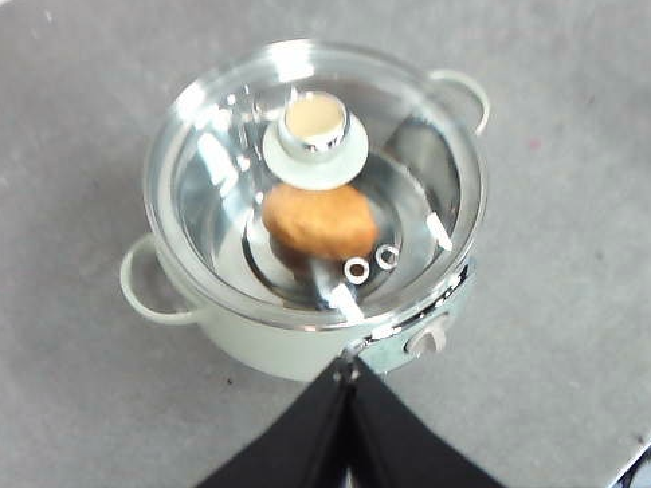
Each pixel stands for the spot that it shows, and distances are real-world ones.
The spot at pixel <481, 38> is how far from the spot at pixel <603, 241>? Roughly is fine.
27 centimeters.
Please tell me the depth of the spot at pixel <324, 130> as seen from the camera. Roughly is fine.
38 centimeters.
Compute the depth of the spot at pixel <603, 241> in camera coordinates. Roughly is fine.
56 centimeters.
